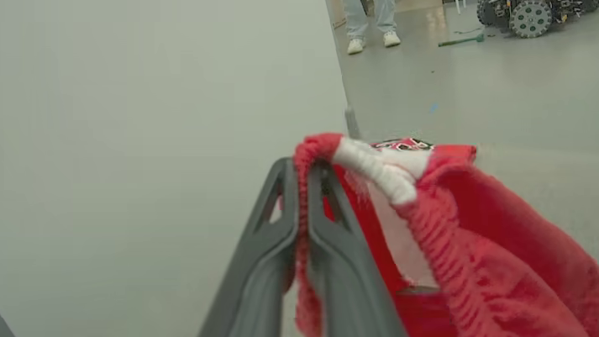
(1) So how far away from us is the surface at column 422, row 64 in this picture? Give it in centimetres. No need to be exact. Don't use digits.
Solution: two hundred fifty-eight centimetres
(2) Which one is closer to the lens, the surface at column 439, row 71 or the surface at column 186, row 99, in this image?
Solution: the surface at column 186, row 99
(3) How far is the surface at column 388, row 81 from me, looking through this camera? Give it in centimetres. No need to be exact. Don't use digits.
Solution: two hundred forty-three centimetres
